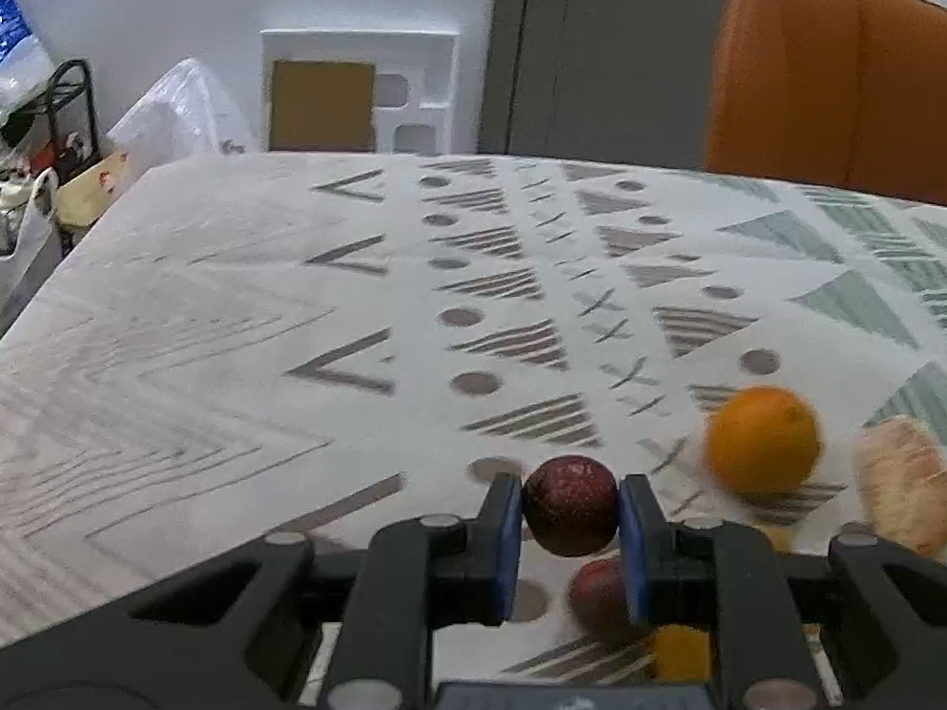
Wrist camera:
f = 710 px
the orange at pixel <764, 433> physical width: 4.0 cm.
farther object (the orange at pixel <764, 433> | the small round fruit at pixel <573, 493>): The orange.
